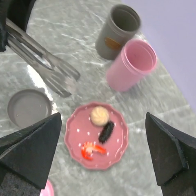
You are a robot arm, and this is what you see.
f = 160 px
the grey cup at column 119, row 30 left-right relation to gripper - Right
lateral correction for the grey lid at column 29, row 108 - Left
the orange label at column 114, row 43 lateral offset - 2.2 cm to the right
